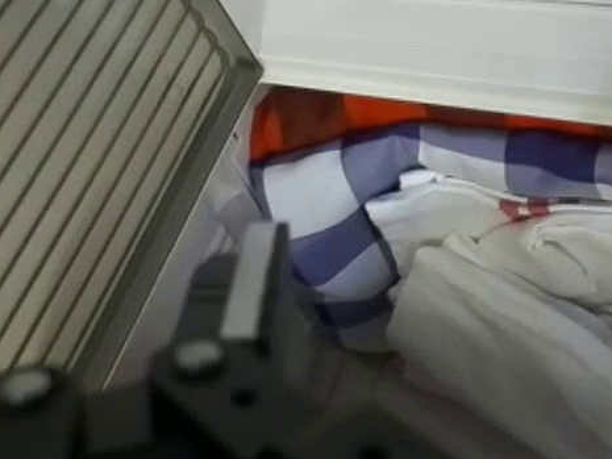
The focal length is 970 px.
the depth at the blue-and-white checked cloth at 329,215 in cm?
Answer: 49 centimetres.
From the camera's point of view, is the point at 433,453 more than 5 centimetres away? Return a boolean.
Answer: True
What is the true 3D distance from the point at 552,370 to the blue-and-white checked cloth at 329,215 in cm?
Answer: 13 centimetres.
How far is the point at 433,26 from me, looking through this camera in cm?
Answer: 40 centimetres.
